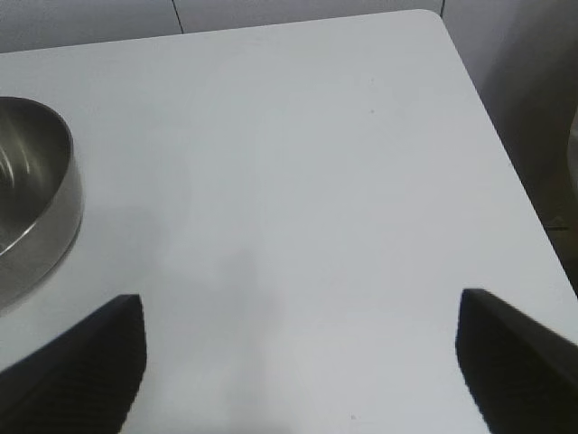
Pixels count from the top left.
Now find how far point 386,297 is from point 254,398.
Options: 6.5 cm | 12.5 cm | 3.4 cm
12.5 cm
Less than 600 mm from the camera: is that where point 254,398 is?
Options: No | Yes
Yes
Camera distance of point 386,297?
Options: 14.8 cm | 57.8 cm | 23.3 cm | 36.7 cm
36.7 cm
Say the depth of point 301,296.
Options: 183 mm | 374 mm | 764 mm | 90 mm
374 mm
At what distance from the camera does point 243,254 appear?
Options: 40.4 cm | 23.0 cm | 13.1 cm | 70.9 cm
40.4 cm
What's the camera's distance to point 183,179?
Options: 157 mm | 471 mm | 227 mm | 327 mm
471 mm
